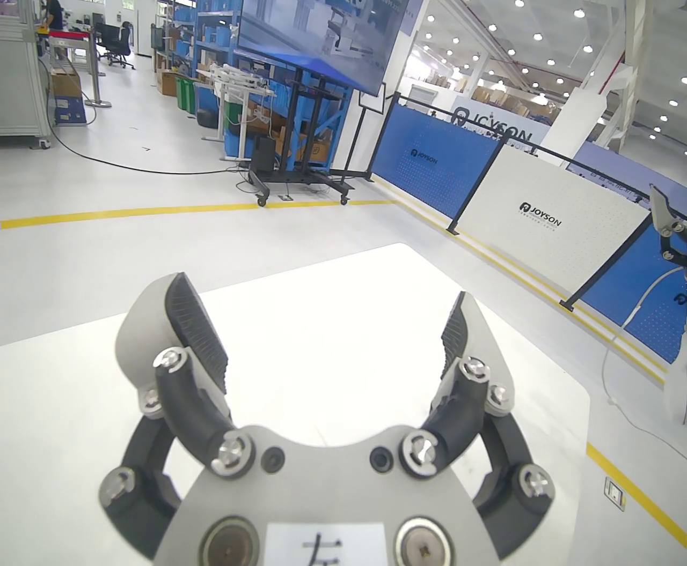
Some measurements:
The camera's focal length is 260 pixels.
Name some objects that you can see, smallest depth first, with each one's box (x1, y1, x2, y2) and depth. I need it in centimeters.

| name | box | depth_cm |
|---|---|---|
| large flat screen | [238, 0, 408, 95] | 200.0 |
| white partition panel | [457, 146, 647, 293] | 218.4 |
| black rolling tv stand | [248, 69, 353, 206] | 238.4 |
| white metal stand | [197, 68, 275, 162] | 254.5 |
| cardboard box | [247, 100, 286, 134] | 286.5 |
| blue partition panel | [372, 105, 497, 217] | 287.3 |
| cardboard box | [272, 126, 331, 162] | 302.0 |
| green bin | [224, 101, 243, 130] | 303.7 |
| blue plastic bin | [216, 26, 231, 47] | 347.8 |
| green bin | [175, 77, 195, 114] | 391.5 |
| cardboard box | [156, 70, 188, 96] | 432.2 |
| black office chair | [103, 21, 135, 70] | 442.6 |
| blue plastic bin | [175, 40, 190, 57] | 444.3 |

